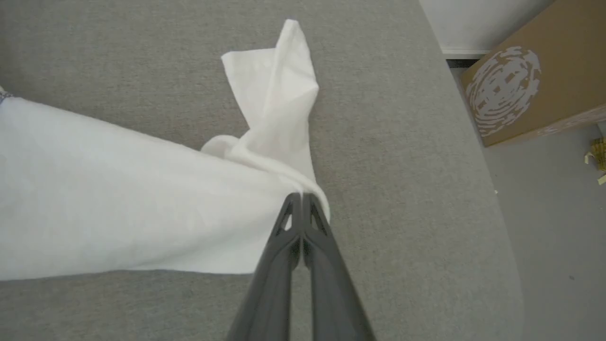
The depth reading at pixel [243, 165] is 6 inches.
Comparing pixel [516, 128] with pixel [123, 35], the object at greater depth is pixel [516, 128].
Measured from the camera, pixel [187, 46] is 8 inches away.
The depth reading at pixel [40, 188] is 5 inches.
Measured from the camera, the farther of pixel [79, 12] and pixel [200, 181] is pixel [79, 12].
